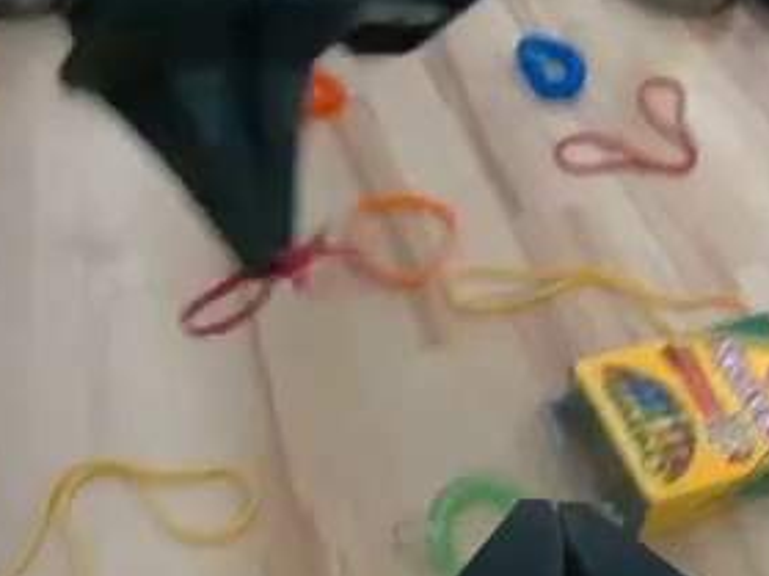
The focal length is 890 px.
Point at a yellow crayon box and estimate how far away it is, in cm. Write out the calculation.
Pixel: (701, 417)
Endpoints: (678, 338), (734, 499)
Size in pixels = √((734 − 678)² + (499 − 338)²) = 170 px
True size ≈ 7.3 cm
Depth = focal length × true size / size in pixels = 890 × 7.3 / 170 = 38.2 cm
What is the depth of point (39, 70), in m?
0.52
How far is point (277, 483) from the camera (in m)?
0.36
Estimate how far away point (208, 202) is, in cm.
24.6
